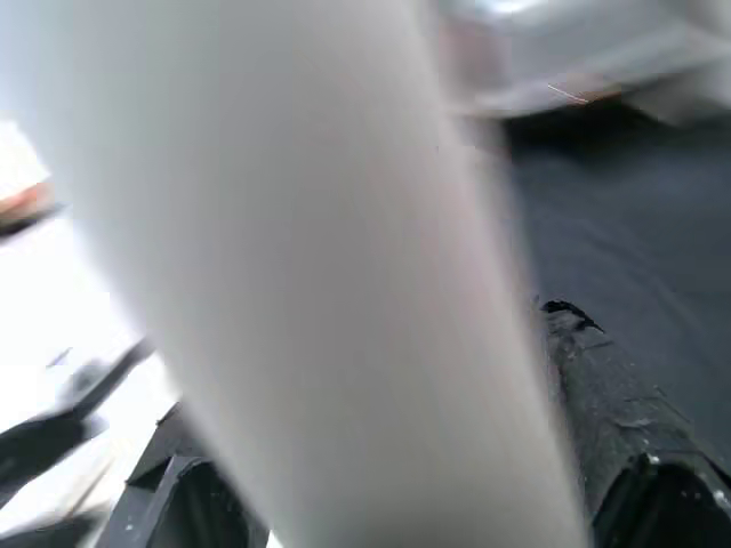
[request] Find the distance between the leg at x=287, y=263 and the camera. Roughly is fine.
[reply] approximately 0.05 metres
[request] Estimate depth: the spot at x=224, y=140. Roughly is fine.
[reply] approximately 0.04 metres
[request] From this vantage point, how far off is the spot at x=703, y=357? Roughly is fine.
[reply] approximately 0.30 metres
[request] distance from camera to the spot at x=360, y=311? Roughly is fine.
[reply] approximately 0.05 metres
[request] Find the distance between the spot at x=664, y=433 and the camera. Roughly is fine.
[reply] approximately 0.06 metres
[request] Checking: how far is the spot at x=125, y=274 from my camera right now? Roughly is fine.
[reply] approximately 0.05 metres
